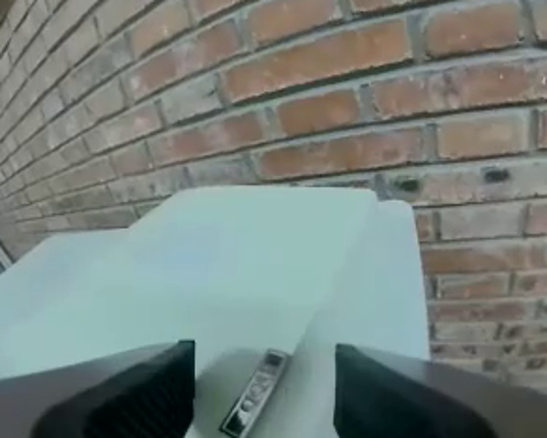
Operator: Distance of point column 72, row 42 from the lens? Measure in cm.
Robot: It's roughly 39.4 cm from the lens.
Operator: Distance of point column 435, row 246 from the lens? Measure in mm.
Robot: Roughly 370 mm from the viewpoint.
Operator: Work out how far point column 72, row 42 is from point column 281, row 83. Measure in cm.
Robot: About 41.4 cm, straight-line.
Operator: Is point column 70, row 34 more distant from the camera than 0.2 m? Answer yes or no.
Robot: Yes.
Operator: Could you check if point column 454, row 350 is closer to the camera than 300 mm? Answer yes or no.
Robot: No.
